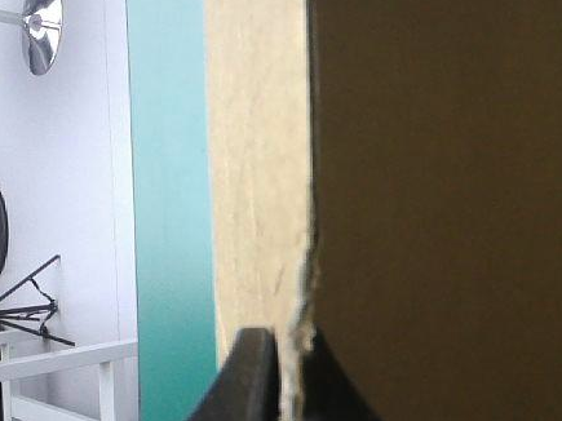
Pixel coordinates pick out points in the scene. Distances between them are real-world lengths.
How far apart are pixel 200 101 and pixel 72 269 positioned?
10.001ft

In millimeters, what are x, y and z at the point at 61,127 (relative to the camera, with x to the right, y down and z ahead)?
(-1151, -438, 3361)

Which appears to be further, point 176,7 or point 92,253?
point 92,253

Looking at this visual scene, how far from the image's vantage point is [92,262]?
315.5 cm

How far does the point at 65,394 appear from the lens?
3.485 meters

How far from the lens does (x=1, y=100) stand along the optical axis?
154.42 inches

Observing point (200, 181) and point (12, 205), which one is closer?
point (200, 181)

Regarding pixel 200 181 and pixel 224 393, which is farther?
pixel 200 181

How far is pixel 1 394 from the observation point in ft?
12.974

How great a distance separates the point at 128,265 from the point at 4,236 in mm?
1400

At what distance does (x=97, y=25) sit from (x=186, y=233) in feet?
9.393

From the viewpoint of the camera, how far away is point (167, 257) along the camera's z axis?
49.6cm

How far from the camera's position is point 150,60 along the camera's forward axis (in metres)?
0.502

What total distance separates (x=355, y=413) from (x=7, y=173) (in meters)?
4.149

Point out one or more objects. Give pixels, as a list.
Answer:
- box (454, 187)

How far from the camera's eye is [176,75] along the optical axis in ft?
1.558

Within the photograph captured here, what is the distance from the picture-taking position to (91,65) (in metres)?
3.118

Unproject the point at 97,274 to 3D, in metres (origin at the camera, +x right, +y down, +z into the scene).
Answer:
(-0.895, 0.313, 3.126)
